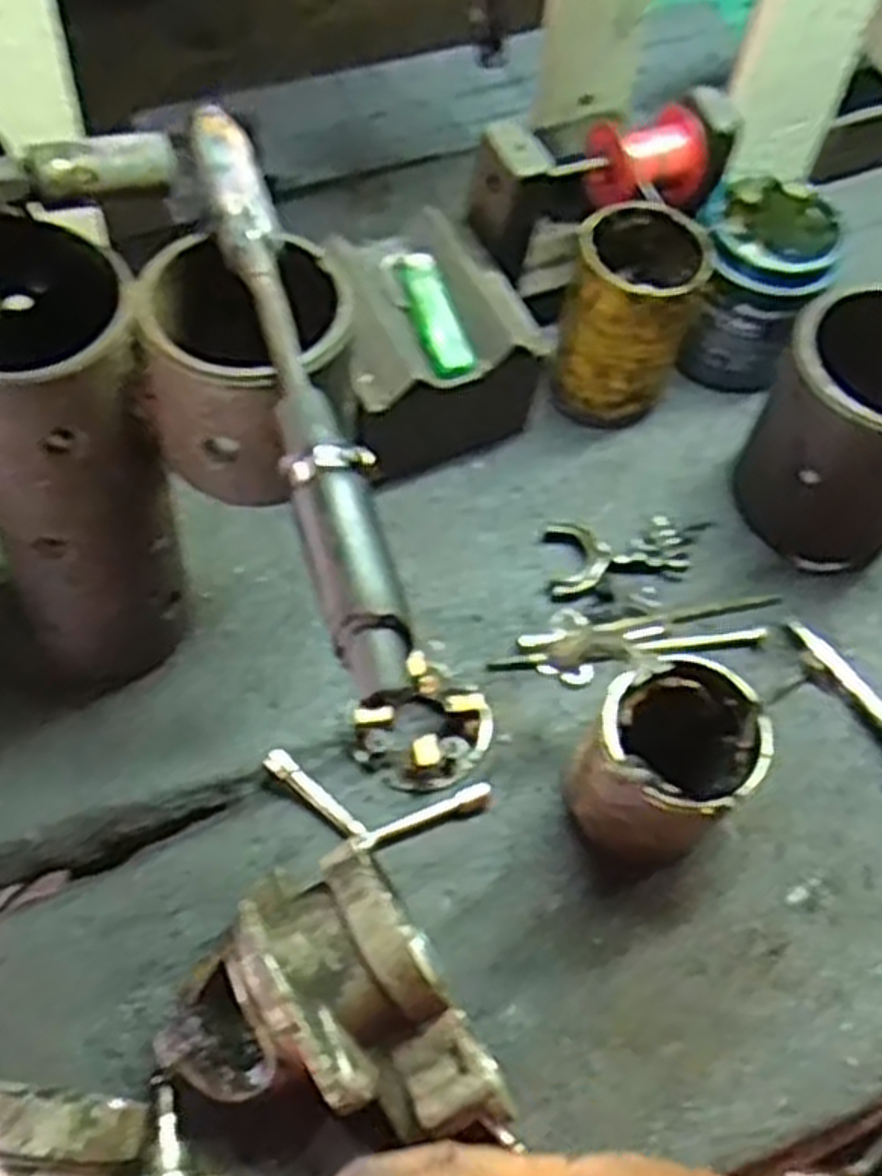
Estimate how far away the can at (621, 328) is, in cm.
70.1
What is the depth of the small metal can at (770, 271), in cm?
73.5
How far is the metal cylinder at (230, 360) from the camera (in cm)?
47.3
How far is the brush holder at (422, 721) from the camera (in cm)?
61.5
